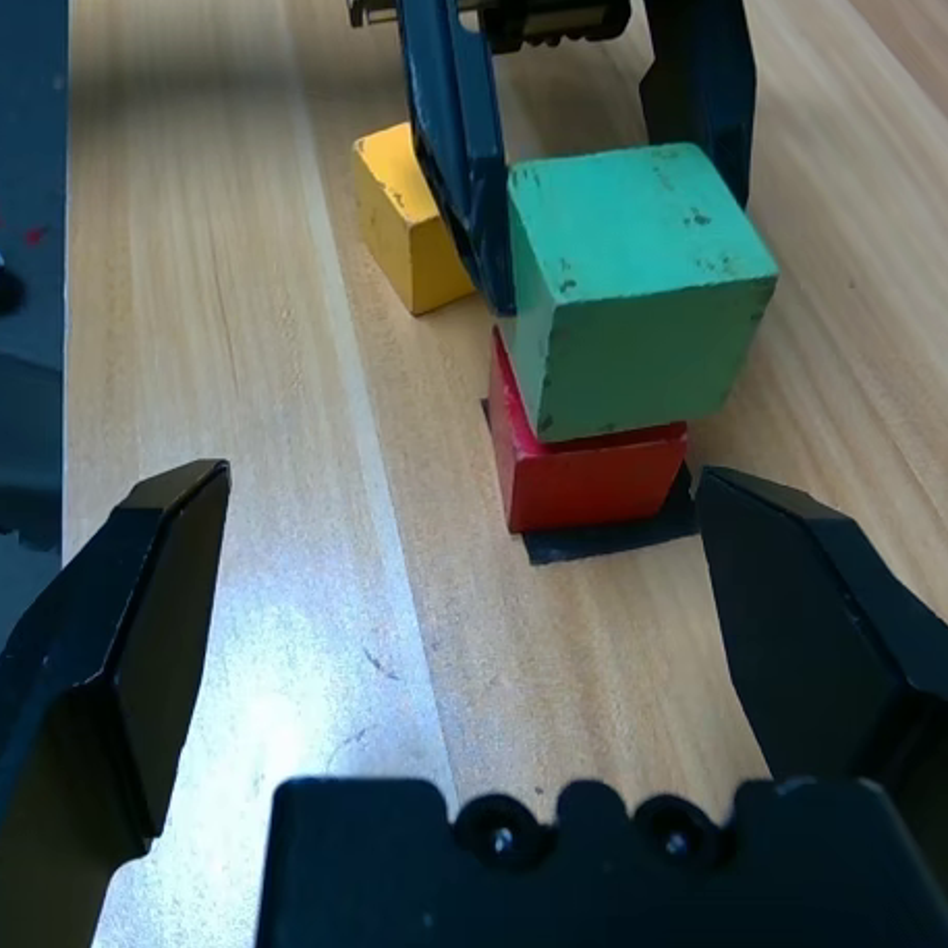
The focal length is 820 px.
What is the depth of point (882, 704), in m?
0.08
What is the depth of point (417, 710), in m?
0.20
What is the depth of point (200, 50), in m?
0.34
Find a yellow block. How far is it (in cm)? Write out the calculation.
Location: (407, 235)
Edges: (369, 138), (435, 308)
Apparent size = sqrt((435 - 369)^2 + (308 - 138)^2) = 182 px
Actual size ≈ 5.5 cm
Depth = focal length * actual size / apparent size = 820 * 5.5 / 182 = 24.8 cm
